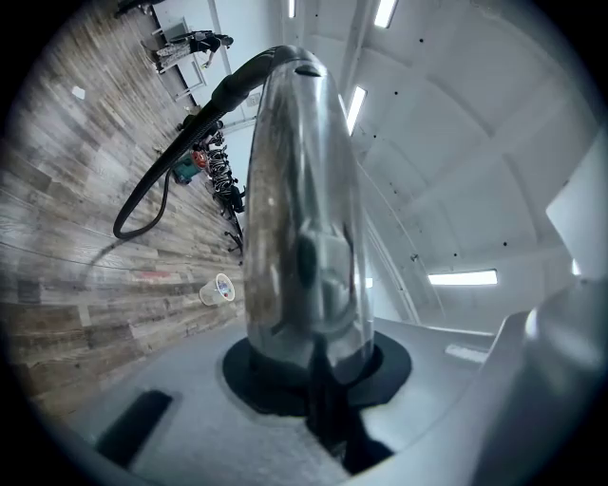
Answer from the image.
Q: Give me the range from the camera to the pale cup at column 218, row 289. I need it in metres. Number only.
A: 1.07
Q: If I drew a straight line from the point at column 218, row 294 to the pale cup at column 218, row 289, how long would it be? I need it in metres. Number only.
A: 0.06
Q: how far away is the point at column 404, row 267 from the camera in this shot
I need it in metres. Number only.
A: 3.03
Q: Say which is more distant from the camera: the teal vacuum canister at column 187, row 169 or the point at column 218, row 294.
A: teal vacuum canister at column 187, row 169
